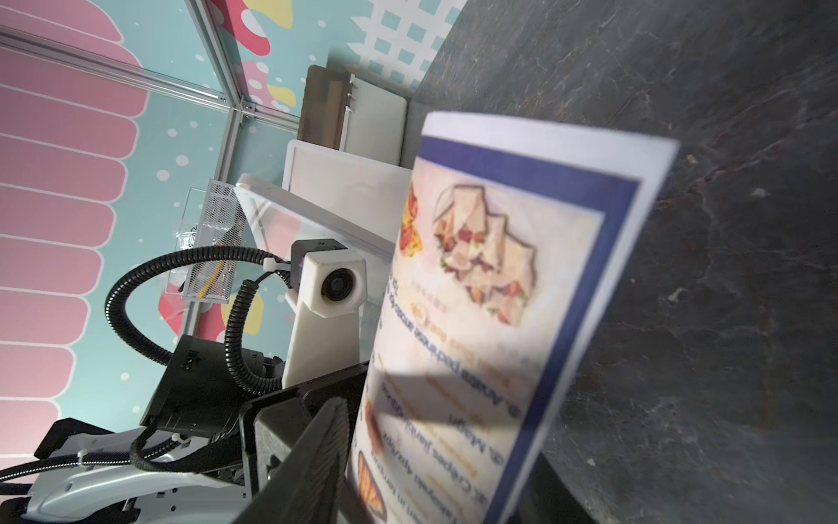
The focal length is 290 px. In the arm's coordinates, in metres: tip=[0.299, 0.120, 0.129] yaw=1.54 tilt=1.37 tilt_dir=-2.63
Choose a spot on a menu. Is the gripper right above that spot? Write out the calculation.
Menu: at (530, 199)
Spot straight below the gripper: (663, 428)
Error right in the picture: about 0.068 m (measured in the arm's xy plane; from this camera angle, the point appears left of the landing spot)
Error up in the picture: about 0.032 m
Picture right, in the arm's axes = (cos(yaw), sin(yaw)) = (cos(1.54), sin(1.54)) = (0.031, 1.000)
Picture up, in the arm's axes = (-sin(yaw), cos(yaw)) = (-1.000, 0.031)
Move = error right * picture right + error up * picture up = 0.068 * (0.031, 1.000) + 0.032 * (-1.000, 0.031) = (-0.030, 0.069) m
Goal = tip + move = (0.299, 0.120) + (-0.030, 0.069) = (0.269, 0.189) m
Distance to move = sqrt((-0.030)^2 + 0.069^2) = 0.075 m
Lined up (within 0.02 m)? 0.075 >= 0.02, so no
